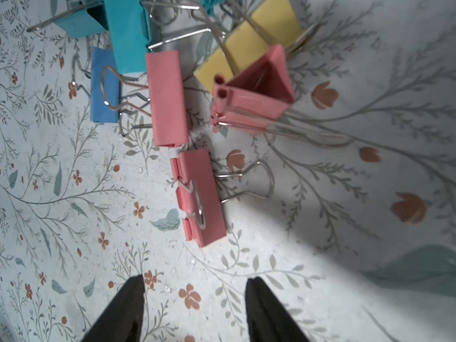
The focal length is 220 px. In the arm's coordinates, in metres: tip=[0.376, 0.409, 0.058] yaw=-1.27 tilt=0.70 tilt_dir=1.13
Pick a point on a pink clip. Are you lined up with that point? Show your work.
Pink clip: pixel (198, 198)
Going straight down, the gripper lands at: (237, 252)
Gap right in the image ≈ -0.016 m
Gap up in the image ≈ 0.031 m
Image right, in the arm's axes = (cos(yaw), sin(yaw)) = (cos(-1.27), sin(-1.27)) = (0.296, -0.955)
Image up, in the arm's axes = (-sin(yaw), cos(yaw)) = (0.955, 0.296)
Move = gap right × image right + gap up × image up = -0.016 × (0.296, -0.955) + 0.031 × (0.955, 0.296) = (0.025, 0.024) m
New position = tip + move = (0.376, 0.409) + (0.025, 0.024) = (0.401, 0.433) m
Distance to move = √(0.025² + 0.024²) = 0.035 m
Lined up (within 0.02 m)? 0.035 ≥ 0.02, so no
